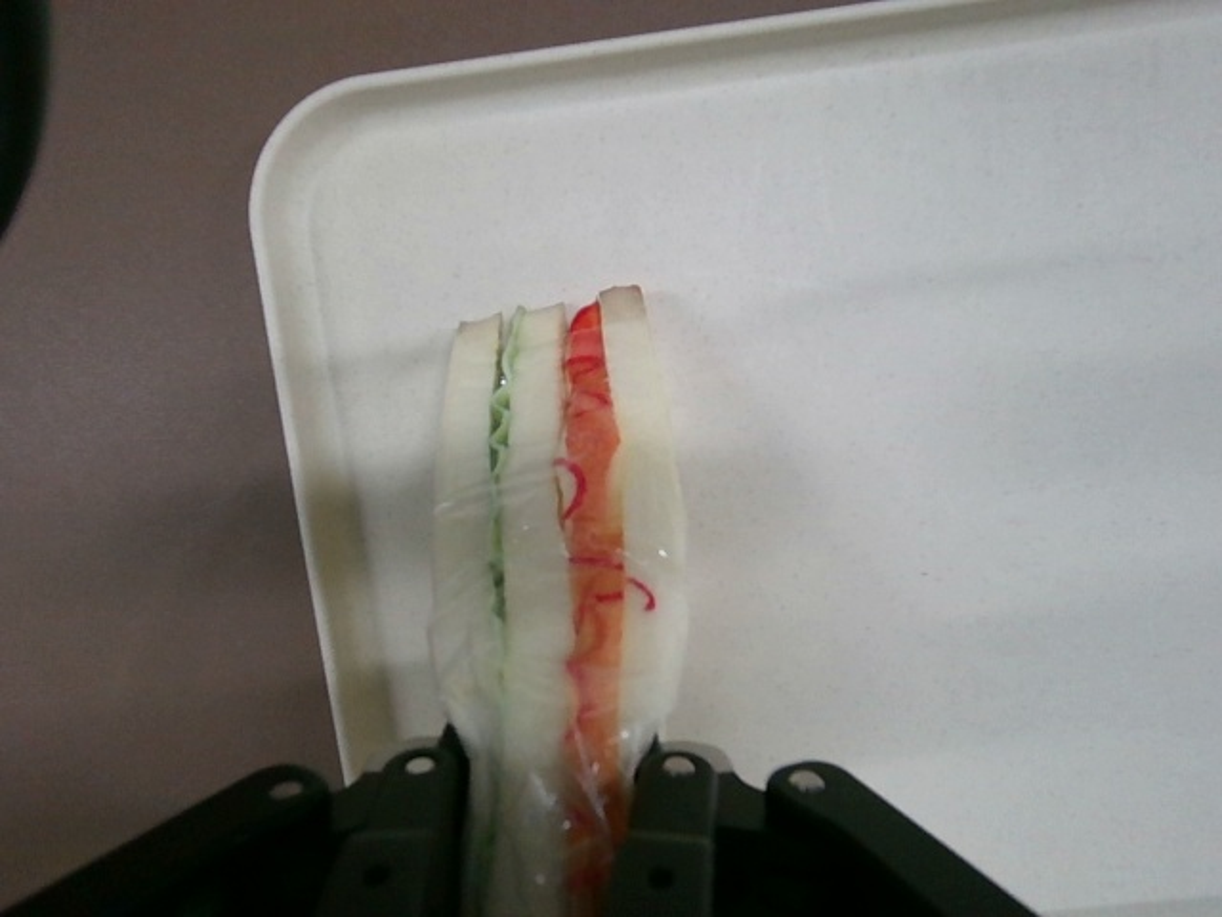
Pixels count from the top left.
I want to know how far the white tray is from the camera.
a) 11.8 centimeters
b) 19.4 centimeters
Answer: b)
